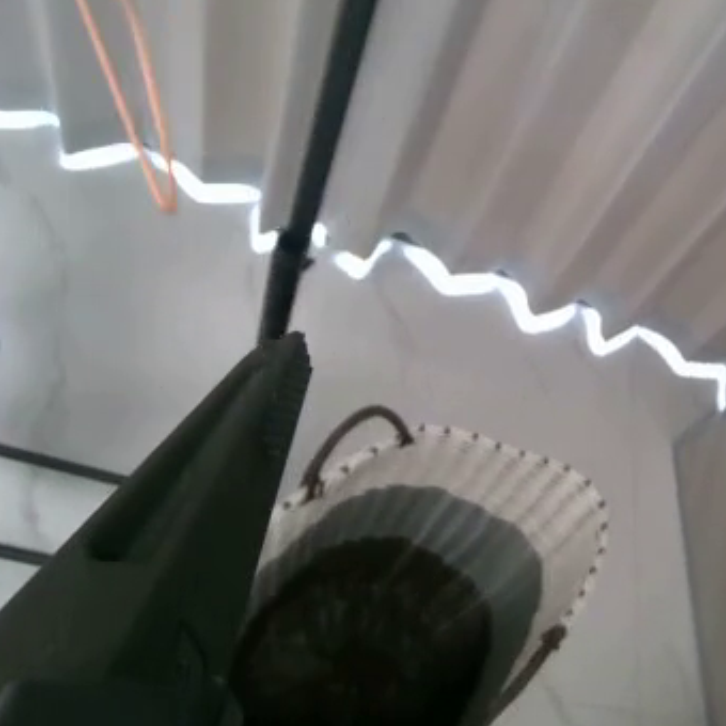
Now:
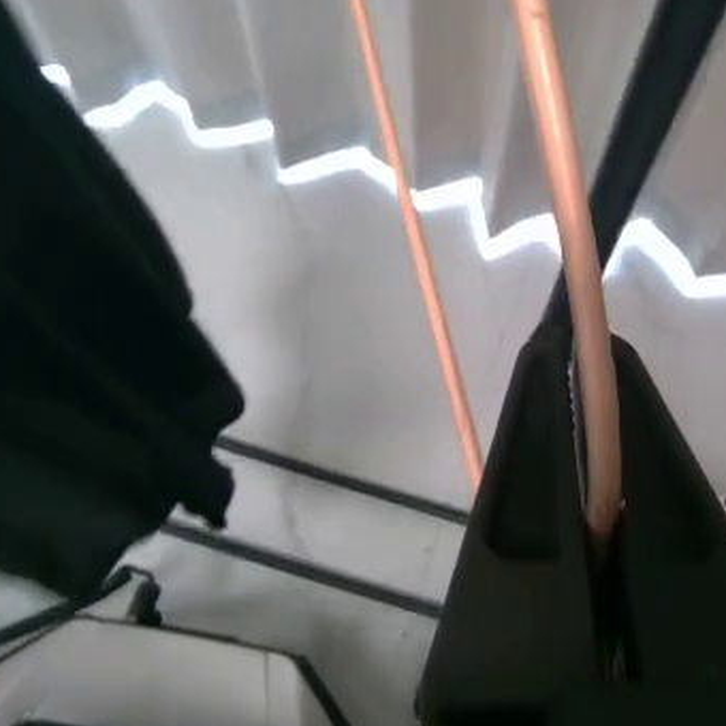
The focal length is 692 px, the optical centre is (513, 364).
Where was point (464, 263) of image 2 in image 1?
[236, 268]
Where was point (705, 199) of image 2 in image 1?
[453, 222]
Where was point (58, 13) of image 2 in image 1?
out of view
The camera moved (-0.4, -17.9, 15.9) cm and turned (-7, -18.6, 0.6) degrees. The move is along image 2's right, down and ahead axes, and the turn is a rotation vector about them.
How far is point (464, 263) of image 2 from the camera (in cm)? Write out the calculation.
Match in image 1: (236, 268)
Lens distortion: small
With the camera's turn undone = (236, 268) rotated by (7, 18.6, -0.6) degrees = (470, 191)
Disparity in y = 191 - 263 = -72 px
Pixels from centre = 191 - 364 = -173 px
Depth = (focal length * move down - pixels from centre * move ahead) / disparity = (692 * (-17.9) - (-173) * 15.9) / (-72) = (-12386.8 - (-2750.7)) / (-72) = -9636.1 / (-72) = 133.8 cm
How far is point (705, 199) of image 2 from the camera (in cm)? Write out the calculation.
Match in image 1: (453, 222)
Lens distortion: small
With the camera's turn undone = (453, 222) rotated by (7, 18.6, -0.6) degrees = (681, 125)
Disparity in y = 125 - 199 = -74 px
Pixels from centre = 125 - 364 = -239 px
Depth = (focal length * move down - pixels from centre * move ahead) / disparity = (692 * (-17.9) - (-239) * 15.9) / (-74) = (-12386.8 - (-3800.1)) / (-74) = -8586.7 / (-74) = 116.0 cm
